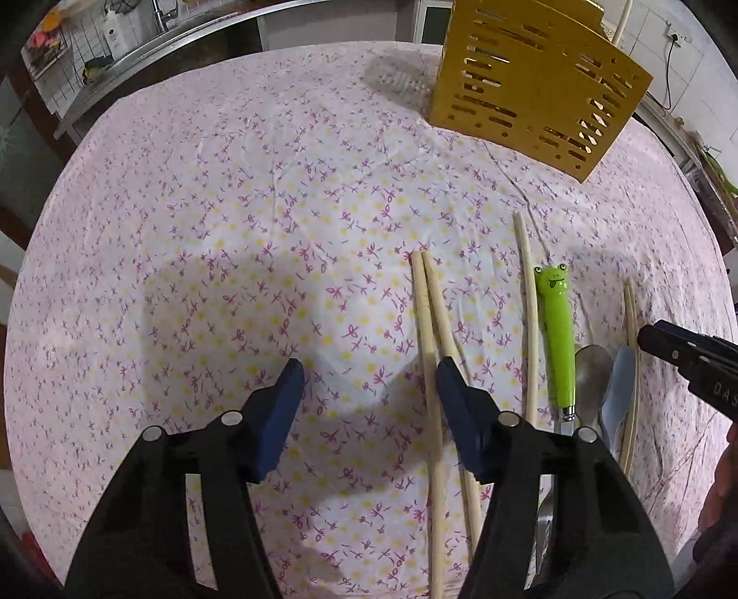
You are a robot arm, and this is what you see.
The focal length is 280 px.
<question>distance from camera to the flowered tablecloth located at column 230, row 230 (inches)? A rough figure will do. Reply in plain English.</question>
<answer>The depth of the flowered tablecloth located at column 230, row 230 is 6 in.</answer>
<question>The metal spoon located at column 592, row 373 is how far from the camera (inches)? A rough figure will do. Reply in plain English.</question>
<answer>Judging by eye, the metal spoon located at column 592, row 373 is 5 in from the camera.</answer>
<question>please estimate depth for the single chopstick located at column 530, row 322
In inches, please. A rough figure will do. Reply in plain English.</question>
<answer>The camera is separated from the single chopstick located at column 530, row 322 by 5 in.</answer>
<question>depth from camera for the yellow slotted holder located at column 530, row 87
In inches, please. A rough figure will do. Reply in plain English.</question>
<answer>The yellow slotted holder located at column 530, row 87 appears at a camera distance of 5 in.</answer>
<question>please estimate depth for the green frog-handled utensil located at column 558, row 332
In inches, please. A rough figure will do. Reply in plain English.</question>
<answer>The distance between the lens and the green frog-handled utensil located at column 558, row 332 is 5 in.</answer>
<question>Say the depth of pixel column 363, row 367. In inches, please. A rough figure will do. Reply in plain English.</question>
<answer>The distance from the camera to pixel column 363, row 367 is 5 in.</answer>
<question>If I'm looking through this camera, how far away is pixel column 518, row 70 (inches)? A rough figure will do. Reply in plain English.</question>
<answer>Along the camera's viewing axis, pixel column 518, row 70 is 5 in out.</answer>
